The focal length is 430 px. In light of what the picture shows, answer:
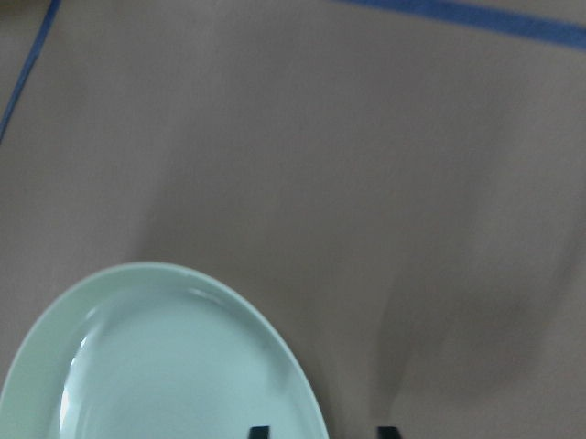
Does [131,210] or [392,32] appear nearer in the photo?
[392,32]

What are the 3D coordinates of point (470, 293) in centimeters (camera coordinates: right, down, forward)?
(7.3, 3.0, 17.7)

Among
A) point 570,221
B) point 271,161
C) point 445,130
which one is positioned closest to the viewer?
point 570,221

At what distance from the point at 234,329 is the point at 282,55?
0.141 meters

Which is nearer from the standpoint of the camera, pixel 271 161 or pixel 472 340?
pixel 472 340

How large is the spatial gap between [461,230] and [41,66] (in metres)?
0.279

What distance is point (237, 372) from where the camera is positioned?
0.206 metres

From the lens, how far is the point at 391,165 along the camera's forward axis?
0.191m

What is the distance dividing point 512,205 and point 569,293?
40mm

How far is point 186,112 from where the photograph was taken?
0.233 meters

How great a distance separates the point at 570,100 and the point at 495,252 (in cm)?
7.1

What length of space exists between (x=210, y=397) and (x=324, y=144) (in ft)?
0.445

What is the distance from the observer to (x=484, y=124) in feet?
0.606

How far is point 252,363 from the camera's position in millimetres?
203

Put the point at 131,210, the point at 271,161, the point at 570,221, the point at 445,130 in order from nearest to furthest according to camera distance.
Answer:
1. the point at 570,221
2. the point at 445,130
3. the point at 271,161
4. the point at 131,210

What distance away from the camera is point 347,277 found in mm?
195

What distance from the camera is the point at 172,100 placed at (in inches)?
9.36

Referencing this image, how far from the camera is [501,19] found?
189 mm

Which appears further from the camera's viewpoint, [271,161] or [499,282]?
[271,161]

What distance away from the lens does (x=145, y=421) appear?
22.1cm

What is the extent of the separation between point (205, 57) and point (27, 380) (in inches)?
8.00

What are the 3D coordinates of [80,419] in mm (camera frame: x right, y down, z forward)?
(-118, 110, 235)

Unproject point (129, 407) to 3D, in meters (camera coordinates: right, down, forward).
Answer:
(-0.087, 0.099, 0.226)
